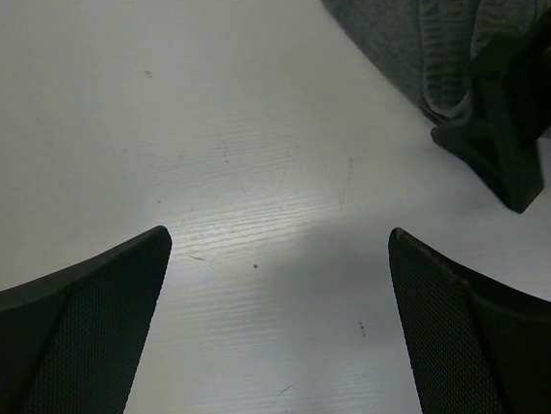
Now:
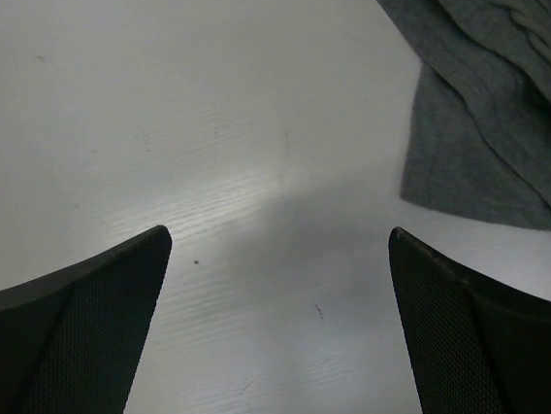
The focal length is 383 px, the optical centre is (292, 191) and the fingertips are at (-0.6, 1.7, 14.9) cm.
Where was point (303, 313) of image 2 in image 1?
[347, 328]
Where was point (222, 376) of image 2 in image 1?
[264, 375]
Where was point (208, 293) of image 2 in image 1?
[261, 295]
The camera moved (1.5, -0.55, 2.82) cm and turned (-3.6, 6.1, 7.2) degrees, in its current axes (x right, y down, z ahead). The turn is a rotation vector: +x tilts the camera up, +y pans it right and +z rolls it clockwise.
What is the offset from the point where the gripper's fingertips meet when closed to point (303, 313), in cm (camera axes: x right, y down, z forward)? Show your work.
Same point in image 1: (347, 328)
Lens distortion: small
Without the rotation = (347, 328) rotated by (3.6, -6.1, -7.2) degrees = (320, 295)
Disparity in y = 295 − 313 = -18 px
Pixels from centre = 295 − 191 = 104 px
Depth = (focal length × move down − pixels from centre × move ahead) ÷ disparity = (383 × (-0.55) − 104 × 2.82) ÷ (-18) = (-210.65 − 293.28) ÷ (-18) = -503.93 ÷ (-18) = 28.0 cm
Right of the camera = (x − centre x) × depth ÷ focal length = (303 − 292) × 28.0 ÷ 383 = 0.8 cm
Down from the camera = (y − centre y) × depth ÷ focal length = (313 − 191) × 28.0 ÷ 383 = 8.9 cm
Offset = (right, down, depth) − fingertips = (0.8, 8.9, 28.0) − (-0.6, 1.7, 14.9) = (1.4, 7.2, 13.1) cm
Would closing now pinch that exact spot? no
